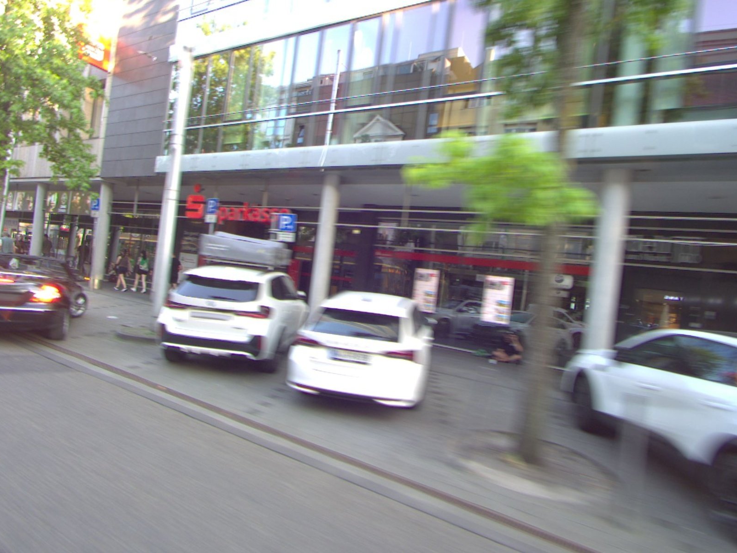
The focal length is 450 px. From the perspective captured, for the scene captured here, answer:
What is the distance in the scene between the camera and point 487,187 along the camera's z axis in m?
4.42

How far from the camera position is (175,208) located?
363 inches

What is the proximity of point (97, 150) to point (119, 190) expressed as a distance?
1.86m

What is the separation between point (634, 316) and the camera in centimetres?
1033

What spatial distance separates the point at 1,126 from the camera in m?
12.1

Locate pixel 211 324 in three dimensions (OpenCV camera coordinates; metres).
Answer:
(-2.31, 0.68, 6.64)

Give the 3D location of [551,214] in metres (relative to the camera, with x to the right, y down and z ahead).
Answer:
(1.89, -0.61, 4.73)

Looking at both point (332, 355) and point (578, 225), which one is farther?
point (332, 355)

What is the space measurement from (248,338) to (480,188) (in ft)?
12.7

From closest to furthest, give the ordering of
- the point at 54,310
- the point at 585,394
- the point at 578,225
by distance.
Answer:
the point at 578,225 < the point at 585,394 < the point at 54,310

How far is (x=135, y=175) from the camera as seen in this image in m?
15.3

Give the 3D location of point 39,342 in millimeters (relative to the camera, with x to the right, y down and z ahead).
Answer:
(-5599, 1079, 7699)

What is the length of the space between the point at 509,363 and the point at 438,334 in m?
2.20

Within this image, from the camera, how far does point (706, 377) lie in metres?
4.25

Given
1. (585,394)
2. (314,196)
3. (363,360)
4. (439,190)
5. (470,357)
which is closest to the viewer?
(439,190)

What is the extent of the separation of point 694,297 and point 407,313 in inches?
297

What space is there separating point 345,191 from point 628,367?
28.7ft

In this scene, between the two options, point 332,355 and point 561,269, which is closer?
point 561,269

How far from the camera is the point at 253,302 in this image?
266 inches

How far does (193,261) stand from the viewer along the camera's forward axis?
60.7ft

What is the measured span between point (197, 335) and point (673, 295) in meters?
9.97

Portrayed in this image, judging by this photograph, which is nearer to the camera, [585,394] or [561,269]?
[561,269]

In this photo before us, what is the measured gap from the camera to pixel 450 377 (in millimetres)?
8710
